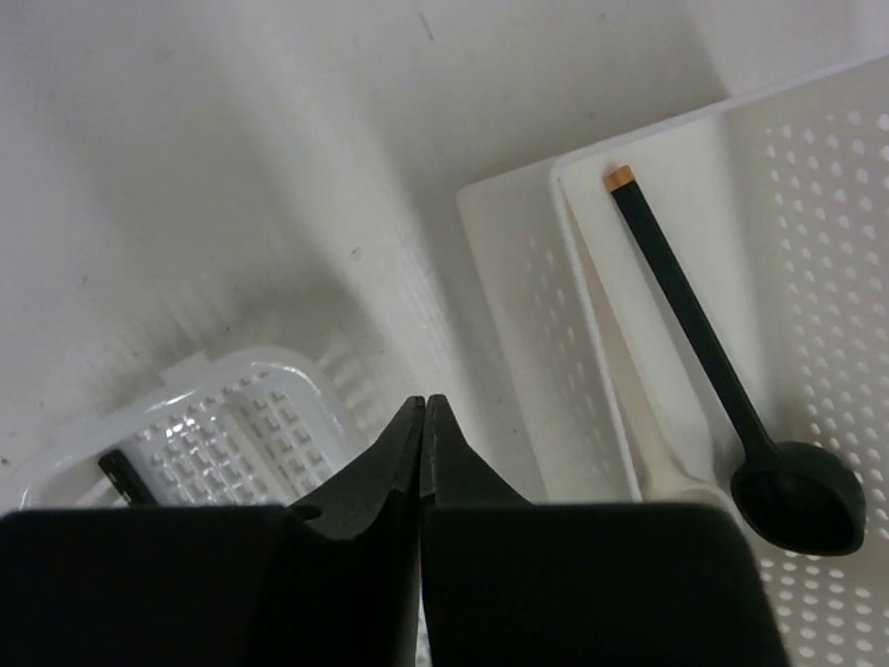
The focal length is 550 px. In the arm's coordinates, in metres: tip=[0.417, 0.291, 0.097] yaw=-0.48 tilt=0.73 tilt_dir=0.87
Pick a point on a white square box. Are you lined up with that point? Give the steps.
White square box: at (514, 306)
Where the gripper would land, going straight down: (402, 361)
Error right in the picture ≈ 0.042 m
Error up in the picture ≈ 0.021 m
Picture right, in the arm's axes = (cos(yaw), sin(yaw)) = (cos(-0.48), sin(-0.48)) = (0.887, -0.462)
Picture up, in the arm's axes = (-sin(yaw), cos(yaw)) = (0.462, 0.887)
Move = error right * picture right + error up * picture up = 0.042 * (0.887, -0.462) + 0.021 * (0.462, 0.887) = (0.047, -0.001) m
Target = tip + move = (0.417, 0.291) + (0.047, -0.001) = (0.464, 0.290) m
Length of the move = sqrt(0.047^2 + (-0.001)^2) = 0.047 m
Lined up (within 0.02 m)? 0.047 >= 0.02, so no
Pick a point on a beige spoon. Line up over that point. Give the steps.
Beige spoon: at (667, 466)
Where the gripper would land, going straight down: (402, 361)
Error right in the picture ≈ 0.112 m
Error up in the picture ≈ -0.051 m
Picture right, in the arm's axes = (cos(yaw), sin(yaw)) = (cos(-0.48), sin(-0.48)) = (0.887, -0.462)
Picture up, in the arm's axes = (-sin(yaw), cos(yaw)) = (0.462, 0.887)
Move = error right * picture right + error up * picture up = 0.112 * (0.887, -0.462) + (-0.051) * (0.462, 0.887) = (0.076, -0.097) m
Target = tip + move = (0.417, 0.291) + (0.076, -0.097) = (0.493, 0.194) m
Length of the move = sqrt(0.076^2 + (-0.097)^2) = 0.123 m
Lined up before moving (within 0.02 m)? 0.123 >= 0.02, so no
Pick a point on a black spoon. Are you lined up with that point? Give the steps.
Black spoon: at (792, 493)
Where the gripper would land, going straight down: (402, 361)
Error right in the picture ≈ 0.145 m
Error up in the picture ≈ -0.052 m
Picture right, in the arm's axes = (cos(yaw), sin(yaw)) = (cos(-0.48), sin(-0.48)) = (0.887, -0.462)
Picture up, in the arm's axes = (-sin(yaw), cos(yaw)) = (0.462, 0.887)
Move = error right * picture right + error up * picture up = 0.145 * (0.887, -0.462) + (-0.052) * (0.462, 0.887) = (0.105, -0.113) m
Target = tip + move = (0.417, 0.291) + (0.105, -0.113) = (0.522, 0.178) m
Length of the move = sqrt(0.105^2 + (-0.113)^2) = 0.154 m
Lined up (within 0.02 m)? 0.154 >= 0.02, so no
